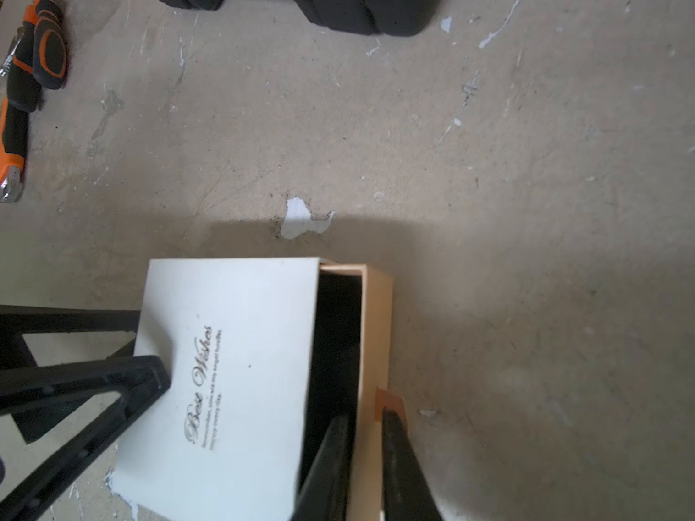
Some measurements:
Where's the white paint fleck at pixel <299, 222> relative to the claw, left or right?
left
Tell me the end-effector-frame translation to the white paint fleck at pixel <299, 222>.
left: 1.3 inches, then up: 1.3 inches, then forward: 3.4 inches
